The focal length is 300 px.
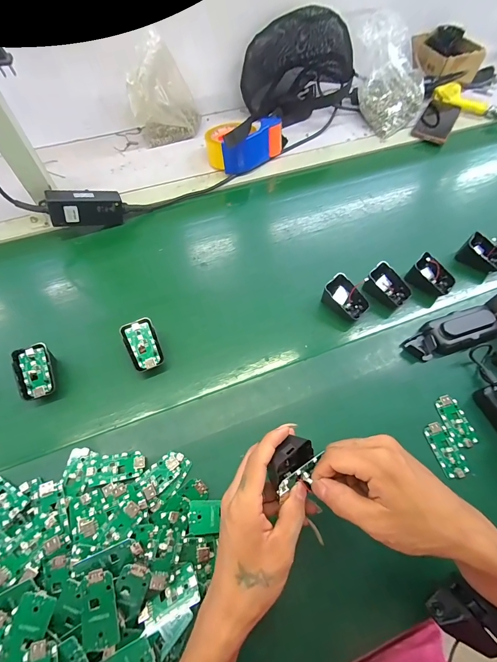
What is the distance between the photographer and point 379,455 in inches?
9.38

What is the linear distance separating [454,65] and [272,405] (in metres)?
0.972

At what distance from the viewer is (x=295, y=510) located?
25.3 centimetres

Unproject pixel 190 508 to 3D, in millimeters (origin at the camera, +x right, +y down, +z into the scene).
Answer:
(-64, 196, 322)

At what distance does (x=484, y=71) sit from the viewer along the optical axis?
836 mm

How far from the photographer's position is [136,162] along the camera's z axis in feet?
2.159

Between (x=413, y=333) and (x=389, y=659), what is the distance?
1.320 ft

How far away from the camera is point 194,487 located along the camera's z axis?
33.7 cm

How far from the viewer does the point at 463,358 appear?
0.434 m

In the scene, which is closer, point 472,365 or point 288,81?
point 472,365

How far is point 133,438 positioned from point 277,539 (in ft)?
0.685

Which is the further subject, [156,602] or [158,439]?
[158,439]

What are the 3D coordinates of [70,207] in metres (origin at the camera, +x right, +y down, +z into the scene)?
(-0.296, -0.205, 0.499)

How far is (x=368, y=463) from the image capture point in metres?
0.236

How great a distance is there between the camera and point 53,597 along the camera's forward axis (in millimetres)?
274

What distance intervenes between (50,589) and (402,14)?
5.260ft

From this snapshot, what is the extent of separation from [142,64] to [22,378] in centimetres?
61.1

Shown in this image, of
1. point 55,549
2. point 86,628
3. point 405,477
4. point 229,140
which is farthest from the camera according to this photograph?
point 229,140

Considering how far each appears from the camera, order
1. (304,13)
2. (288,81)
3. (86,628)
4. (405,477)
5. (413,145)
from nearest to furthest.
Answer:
(405,477)
(86,628)
(304,13)
(413,145)
(288,81)

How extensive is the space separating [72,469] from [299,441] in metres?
0.270

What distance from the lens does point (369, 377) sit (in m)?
0.419

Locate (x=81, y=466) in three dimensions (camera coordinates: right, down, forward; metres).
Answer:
(-0.196, 0.160, 0.345)
